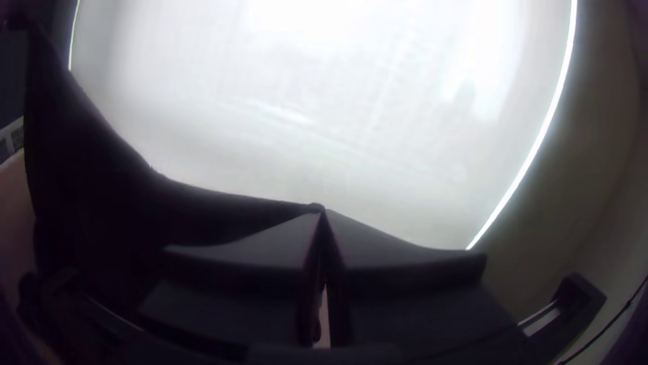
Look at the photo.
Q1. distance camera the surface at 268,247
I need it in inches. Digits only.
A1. 2.1

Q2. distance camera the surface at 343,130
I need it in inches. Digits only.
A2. 19.5

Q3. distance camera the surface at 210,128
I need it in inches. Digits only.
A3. 20.7

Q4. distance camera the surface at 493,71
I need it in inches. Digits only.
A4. 15.6

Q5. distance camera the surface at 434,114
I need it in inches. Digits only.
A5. 18.0

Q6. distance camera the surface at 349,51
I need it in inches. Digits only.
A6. 16.8

